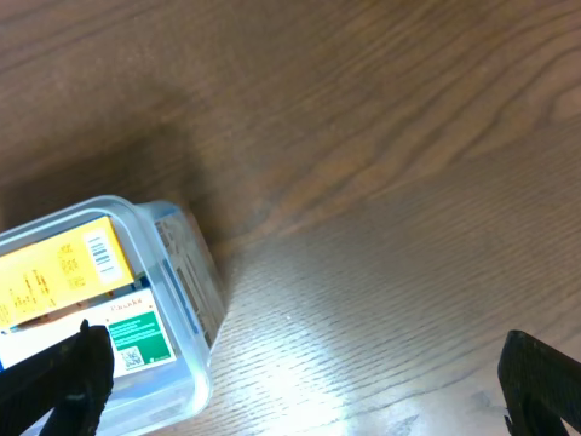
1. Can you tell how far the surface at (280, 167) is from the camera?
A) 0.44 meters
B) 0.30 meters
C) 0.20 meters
B
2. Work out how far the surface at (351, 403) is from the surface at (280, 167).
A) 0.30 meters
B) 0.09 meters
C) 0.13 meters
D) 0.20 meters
D
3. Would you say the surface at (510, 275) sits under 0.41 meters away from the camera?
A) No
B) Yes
B
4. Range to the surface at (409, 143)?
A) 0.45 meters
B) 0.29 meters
B
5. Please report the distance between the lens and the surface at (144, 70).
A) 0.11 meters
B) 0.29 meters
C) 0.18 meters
B
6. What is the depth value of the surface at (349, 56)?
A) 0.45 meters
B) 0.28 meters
B
